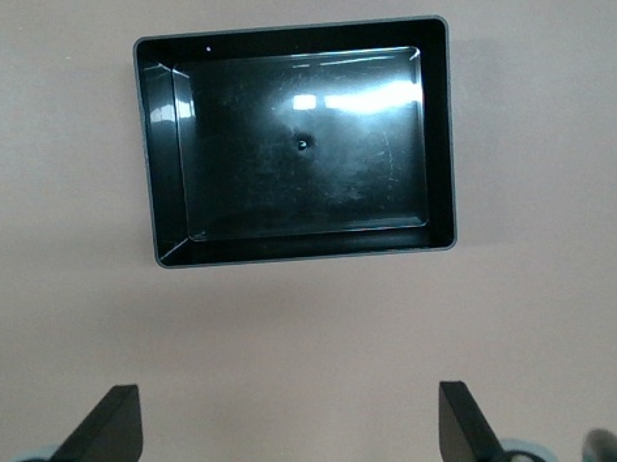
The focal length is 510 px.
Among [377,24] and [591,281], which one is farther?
[591,281]

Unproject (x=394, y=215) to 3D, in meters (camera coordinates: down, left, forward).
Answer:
(-0.019, -0.108, 0.634)

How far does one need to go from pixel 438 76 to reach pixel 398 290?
26.8 cm

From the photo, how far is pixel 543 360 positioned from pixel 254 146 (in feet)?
1.52

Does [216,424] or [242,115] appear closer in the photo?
[242,115]

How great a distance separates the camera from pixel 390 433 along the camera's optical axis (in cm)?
67.9

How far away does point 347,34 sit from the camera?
0.54 m

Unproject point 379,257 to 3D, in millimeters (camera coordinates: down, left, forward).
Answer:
(34, -91, 644)

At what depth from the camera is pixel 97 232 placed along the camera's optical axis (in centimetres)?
65.8

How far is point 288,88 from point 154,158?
0.18 m

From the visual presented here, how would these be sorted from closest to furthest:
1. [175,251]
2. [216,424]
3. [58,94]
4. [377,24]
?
[377,24], [175,251], [58,94], [216,424]

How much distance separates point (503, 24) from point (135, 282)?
0.56 metres

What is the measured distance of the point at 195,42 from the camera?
54.3 centimetres

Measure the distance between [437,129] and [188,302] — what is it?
38.0 cm

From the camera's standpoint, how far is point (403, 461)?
68.5 centimetres

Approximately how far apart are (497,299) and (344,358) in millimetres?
211

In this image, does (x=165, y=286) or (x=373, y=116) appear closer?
(x=373, y=116)

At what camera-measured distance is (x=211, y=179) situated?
640mm

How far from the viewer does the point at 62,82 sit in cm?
62.9

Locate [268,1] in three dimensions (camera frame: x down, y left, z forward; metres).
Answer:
(-0.279, 0.049, 0.602)

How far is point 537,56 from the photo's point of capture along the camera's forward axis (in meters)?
0.59

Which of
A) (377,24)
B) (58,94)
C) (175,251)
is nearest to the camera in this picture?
(377,24)

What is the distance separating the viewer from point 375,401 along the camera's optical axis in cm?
67.3
